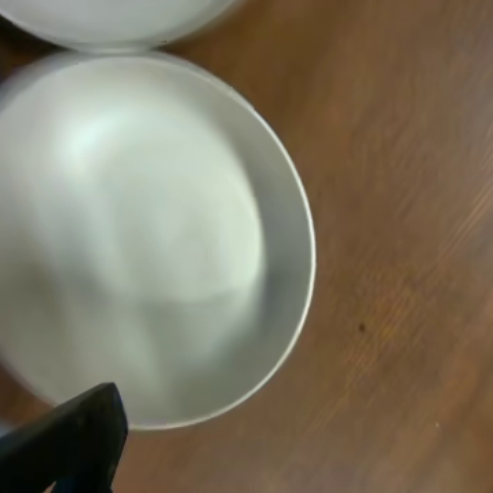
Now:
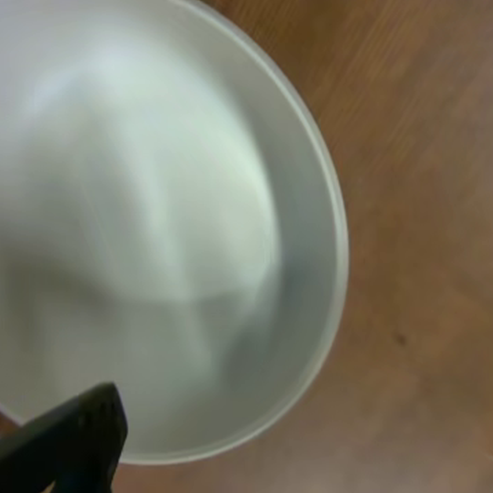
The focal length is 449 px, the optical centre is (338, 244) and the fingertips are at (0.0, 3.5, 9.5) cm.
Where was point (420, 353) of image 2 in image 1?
[377, 338]
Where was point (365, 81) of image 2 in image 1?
[329, 128]
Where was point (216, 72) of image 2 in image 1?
[215, 121]
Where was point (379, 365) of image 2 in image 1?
[344, 349]
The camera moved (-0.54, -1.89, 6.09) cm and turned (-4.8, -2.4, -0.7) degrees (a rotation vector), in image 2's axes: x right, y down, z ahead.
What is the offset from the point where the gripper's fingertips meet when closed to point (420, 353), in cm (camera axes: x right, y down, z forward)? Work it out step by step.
Same point in image 1: (377, 338)
Lens distortion: small
Without the rotation = (377, 338) rotated by (4.8, 2.4, 0.7) degrees = (394, 300)
Parallax in y = 300 - 353 = -53 px
Pixels from centre = 300 - 244 = 56 px
Depth = (focal length * move down - pixels from centre * move ahead) / parallax = (449 * (-1.89) - 56 * 6.09) / (-53) = (-848.61 - 341.04) / (-53) = -1189.65 / (-53) = 22.4 cm
Right of the camera = (x - centre x) * depth / focal length = (420 - 338) * 22.4 / 449 = 4.1 cm
Down from the camera = (y - centre y) * depth / focal length = (353 - 244) * 22.4 / 449 = 5.4 cm
From the fingertips = (right, down, depth) - fingertips = (4.1, 5.4, 22.4) - (0.0, 3.5, 9.5) = (4.1, 1.9, 12.9) cm
Between the fingers? no
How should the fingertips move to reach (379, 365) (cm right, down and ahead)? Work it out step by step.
Same point in image 1: (344, 349)
Lens distortion: small
Without the rotation = (344, 349) rotated by (4.8, 2.4, 0.7) degrees = (362, 310)
Parallax in y = 310 - 365 = -55 px
Pixels from centre = 310 - 244 = 66 px
Depth = (focal length * move down - pixels from centre * move ahead) / parallax = (449 * (-1.89) - 66 * 6.09) / (-55) = (-848.61 - 401.94) / (-55) = -1250.55 / (-55) = 22.7 cm
Right of the camera = (x - centre x) * depth / focal length = (379 - 338) * 22.7 / 449 = 2.1 cm
Down from the camera = (y - centre y) * depth / focal length = (365 - 244) * 22.7 / 449 = 6.1 cm
From the fingertips = (right, down, depth) - fingertips = (2.1, 6.1, 22.7) - (0.0, 3.5, 9.5) = (2.1, 2.6, 13.2) cm
Between the fingers? no
